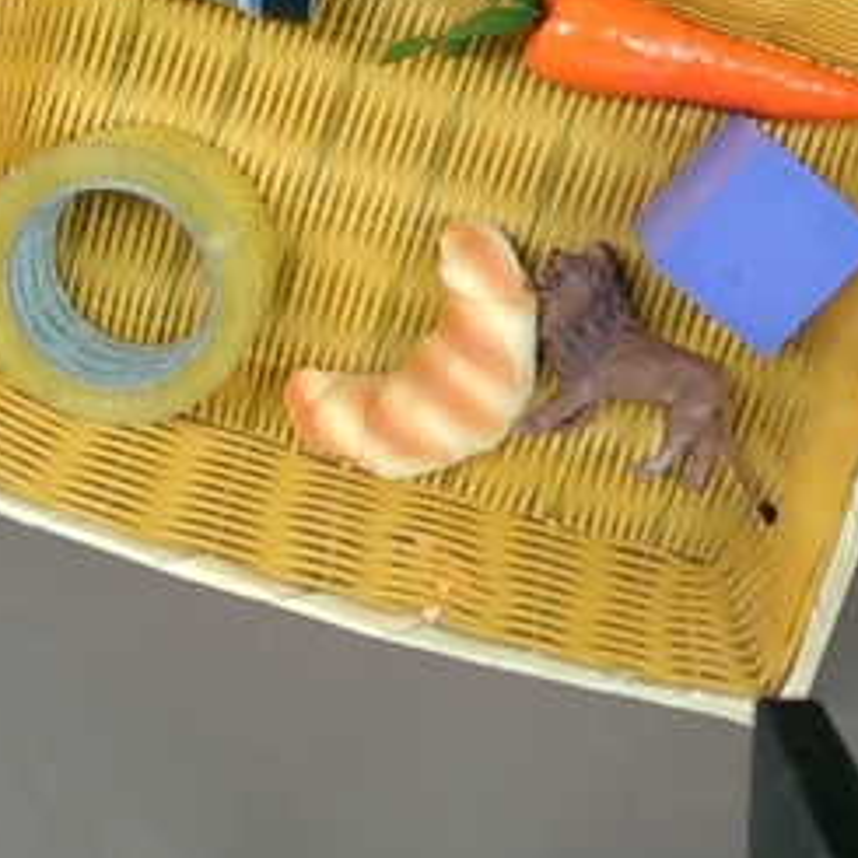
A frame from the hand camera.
If this image were projected onto a thin translucent screen, which side of the striped croissant would the carrot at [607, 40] seem to be on, right or left, to someone standing beside the projector?
Right
If tape were laid horizontally from the left edge of the picture, which would it reach only using more tape, the purple block at [754, 239] or the striped croissant?
The purple block
If you cropped inward from the left edge of this photo, which would be cut off first, the carrot or the purple block at [754, 239]?
The carrot
Going from the top of the image toward the bottom, which do you get to later: the striped croissant or the purple block at [754, 239]?
The striped croissant
Placing a thin print of this photo face down on a lightbox and looking down through the paper, which side would the tape appear on: left or right?
Right
